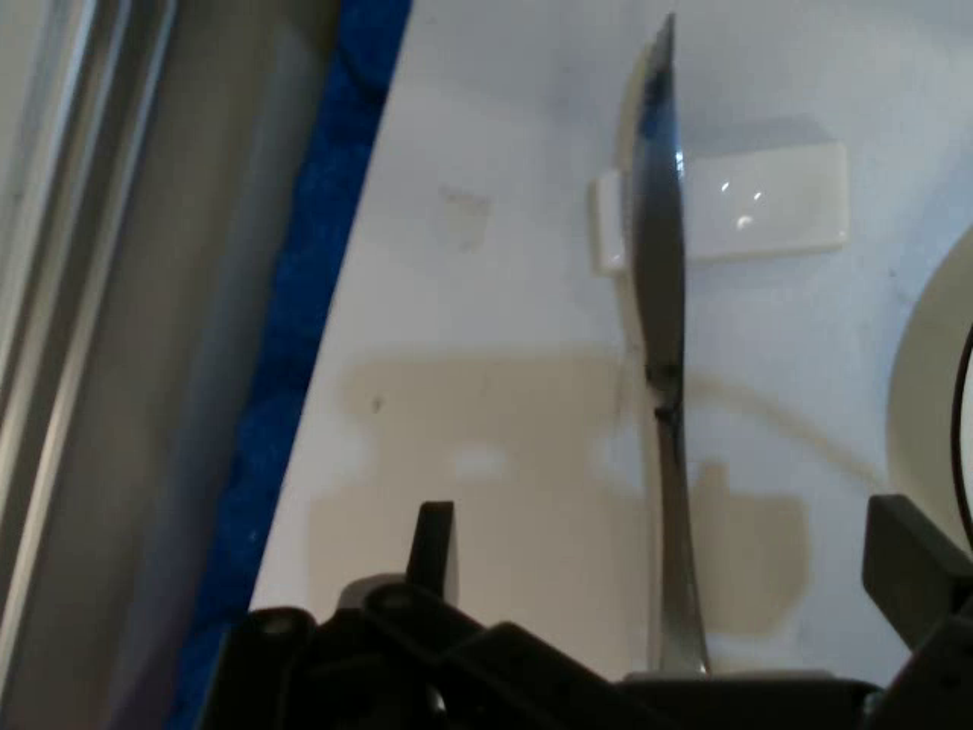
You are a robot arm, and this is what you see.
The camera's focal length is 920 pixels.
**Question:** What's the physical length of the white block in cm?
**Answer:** 4.7 cm

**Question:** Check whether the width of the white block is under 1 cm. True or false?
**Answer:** false

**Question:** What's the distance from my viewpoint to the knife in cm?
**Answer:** 28.6 cm

